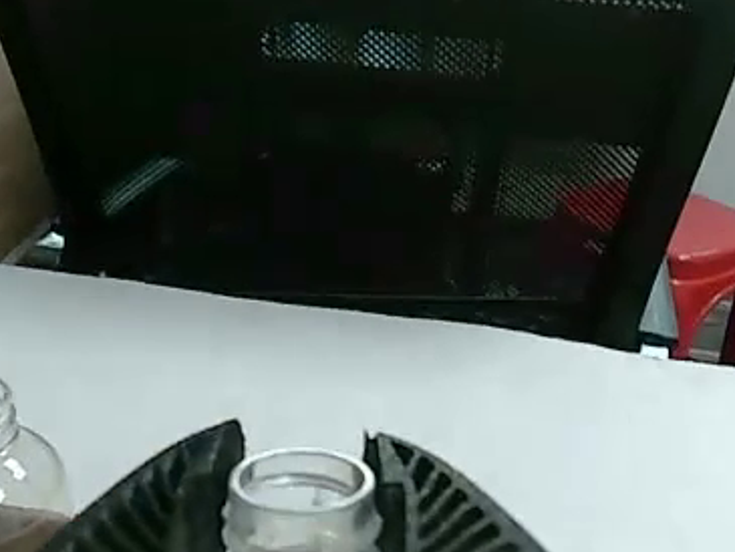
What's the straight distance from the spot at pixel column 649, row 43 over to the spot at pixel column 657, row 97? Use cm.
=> Around 3.4 cm, point to point.
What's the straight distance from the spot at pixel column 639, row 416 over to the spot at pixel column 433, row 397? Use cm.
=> Around 9.8 cm, point to point.
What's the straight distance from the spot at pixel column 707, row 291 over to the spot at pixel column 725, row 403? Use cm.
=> Around 92.9 cm, point to point.
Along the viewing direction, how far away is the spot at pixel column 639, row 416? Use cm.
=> Approximately 44.2 cm.
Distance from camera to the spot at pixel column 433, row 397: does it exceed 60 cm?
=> nope
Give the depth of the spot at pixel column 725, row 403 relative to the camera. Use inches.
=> It's about 18.1 in away.
